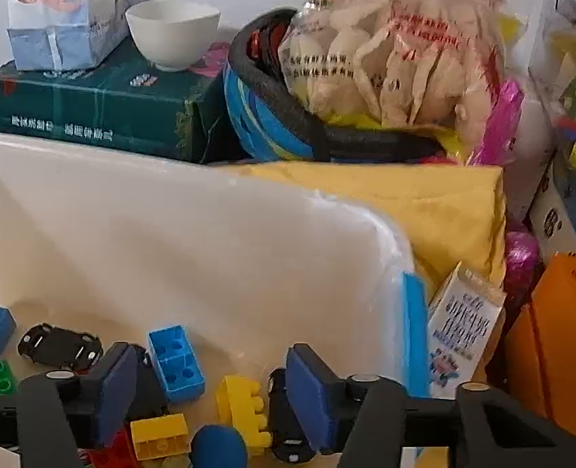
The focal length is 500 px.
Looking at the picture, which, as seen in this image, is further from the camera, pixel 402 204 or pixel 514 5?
pixel 514 5

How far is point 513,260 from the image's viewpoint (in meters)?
0.382

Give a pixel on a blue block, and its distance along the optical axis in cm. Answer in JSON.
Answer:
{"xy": [175, 363], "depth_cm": 30.1}

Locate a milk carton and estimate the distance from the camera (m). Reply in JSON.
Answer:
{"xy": [465, 323], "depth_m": 0.342}

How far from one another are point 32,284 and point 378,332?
0.781 ft

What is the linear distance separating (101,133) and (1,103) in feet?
0.438

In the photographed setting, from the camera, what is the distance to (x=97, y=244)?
0.957ft

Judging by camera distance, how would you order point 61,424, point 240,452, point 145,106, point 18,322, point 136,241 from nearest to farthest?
point 61,424, point 240,452, point 136,241, point 18,322, point 145,106

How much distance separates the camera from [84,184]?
26.7 cm

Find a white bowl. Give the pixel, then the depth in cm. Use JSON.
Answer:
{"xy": [172, 31], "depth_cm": 46.8}

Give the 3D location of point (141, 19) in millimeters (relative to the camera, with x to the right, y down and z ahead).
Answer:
(-143, -217, 461)

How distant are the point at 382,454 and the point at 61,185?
0.826 ft

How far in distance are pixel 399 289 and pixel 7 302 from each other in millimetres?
269

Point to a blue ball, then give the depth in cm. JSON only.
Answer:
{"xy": [218, 455], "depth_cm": 25.3}

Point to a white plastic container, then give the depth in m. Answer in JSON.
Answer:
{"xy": [149, 174], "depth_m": 0.259}

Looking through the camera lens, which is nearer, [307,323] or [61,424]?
[61,424]

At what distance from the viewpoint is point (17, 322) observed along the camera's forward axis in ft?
1.053

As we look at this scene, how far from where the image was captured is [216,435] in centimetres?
26.0

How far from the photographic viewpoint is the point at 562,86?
1.317 feet

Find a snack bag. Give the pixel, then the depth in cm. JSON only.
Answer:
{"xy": [401, 51], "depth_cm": 40.8}

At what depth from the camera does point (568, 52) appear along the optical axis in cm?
39.3

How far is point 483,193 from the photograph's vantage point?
0.353 m

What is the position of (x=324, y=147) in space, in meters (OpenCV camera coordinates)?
(0.033, -0.076, 0.446)
